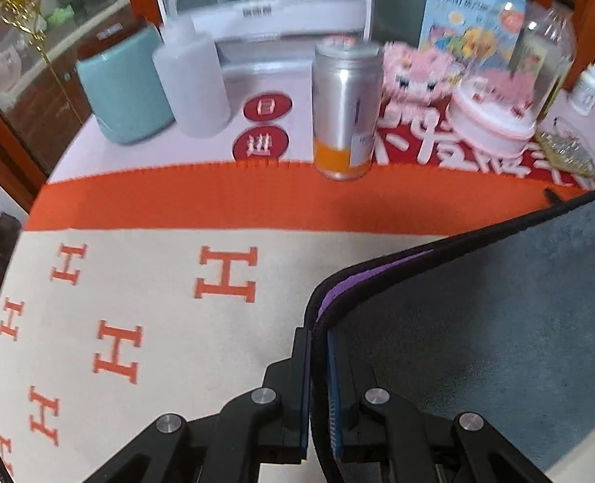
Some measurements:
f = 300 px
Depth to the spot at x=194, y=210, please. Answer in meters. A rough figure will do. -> 0.25m
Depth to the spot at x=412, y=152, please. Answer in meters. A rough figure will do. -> 0.27m
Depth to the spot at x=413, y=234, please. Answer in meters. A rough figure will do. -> 0.23m
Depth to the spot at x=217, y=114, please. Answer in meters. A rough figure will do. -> 0.30m
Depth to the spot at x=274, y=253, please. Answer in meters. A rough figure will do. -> 0.23m
